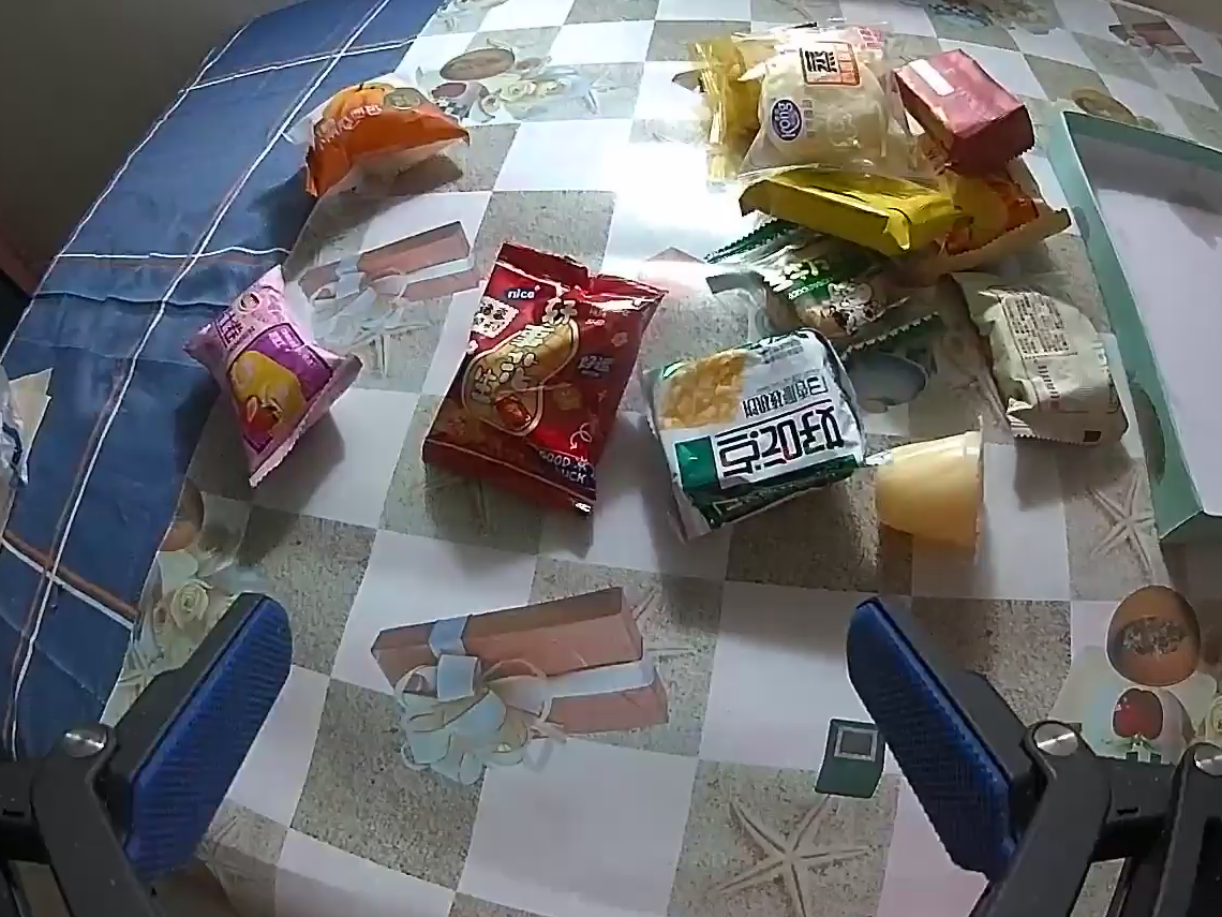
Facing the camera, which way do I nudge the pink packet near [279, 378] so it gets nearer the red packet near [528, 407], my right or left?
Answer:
left
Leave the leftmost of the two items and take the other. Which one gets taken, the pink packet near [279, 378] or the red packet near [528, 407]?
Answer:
the red packet
